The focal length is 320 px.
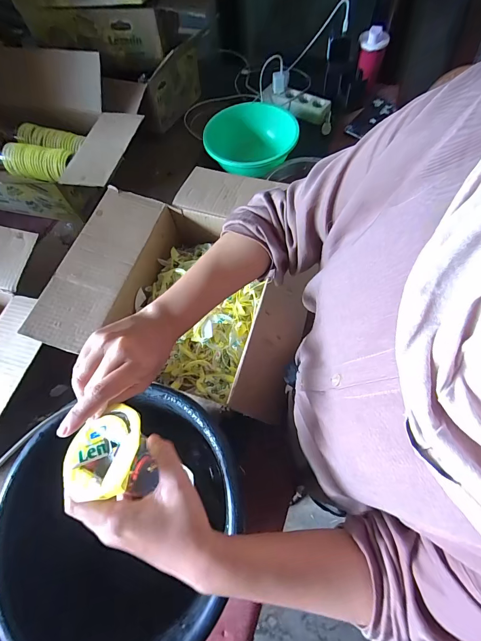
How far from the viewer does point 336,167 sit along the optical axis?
0.30 m

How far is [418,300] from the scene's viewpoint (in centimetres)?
19.7

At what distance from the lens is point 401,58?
120.0 cm

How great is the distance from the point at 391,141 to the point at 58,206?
2.490 feet

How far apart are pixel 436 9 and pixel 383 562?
1.80 meters

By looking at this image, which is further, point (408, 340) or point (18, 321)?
point (18, 321)

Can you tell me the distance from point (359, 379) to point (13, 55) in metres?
1.07

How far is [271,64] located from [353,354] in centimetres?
100.9

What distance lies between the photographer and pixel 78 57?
0.71 metres

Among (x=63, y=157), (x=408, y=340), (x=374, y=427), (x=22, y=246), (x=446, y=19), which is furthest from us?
(x=446, y=19)

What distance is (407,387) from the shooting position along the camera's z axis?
0.653 feet

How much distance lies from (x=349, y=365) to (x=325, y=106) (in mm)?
933

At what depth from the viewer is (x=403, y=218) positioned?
0.24 m

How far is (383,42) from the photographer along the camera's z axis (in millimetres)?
870

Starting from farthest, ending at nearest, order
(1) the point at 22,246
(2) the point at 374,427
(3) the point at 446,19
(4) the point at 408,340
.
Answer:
(3) the point at 446,19
(1) the point at 22,246
(2) the point at 374,427
(4) the point at 408,340

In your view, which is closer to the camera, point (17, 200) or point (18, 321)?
point (18, 321)

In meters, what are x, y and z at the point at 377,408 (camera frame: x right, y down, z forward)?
(0.100, 0.064, 0.234)

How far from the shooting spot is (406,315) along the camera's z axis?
20.2 centimetres

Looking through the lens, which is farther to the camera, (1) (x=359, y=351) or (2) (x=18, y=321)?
(2) (x=18, y=321)

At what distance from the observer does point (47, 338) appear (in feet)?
1.68

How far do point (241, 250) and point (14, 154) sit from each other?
70.6 cm

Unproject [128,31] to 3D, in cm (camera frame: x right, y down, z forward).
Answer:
(-27.7, -71.5, 79.6)

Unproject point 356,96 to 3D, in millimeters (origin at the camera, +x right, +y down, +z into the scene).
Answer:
(344, -663, 952)
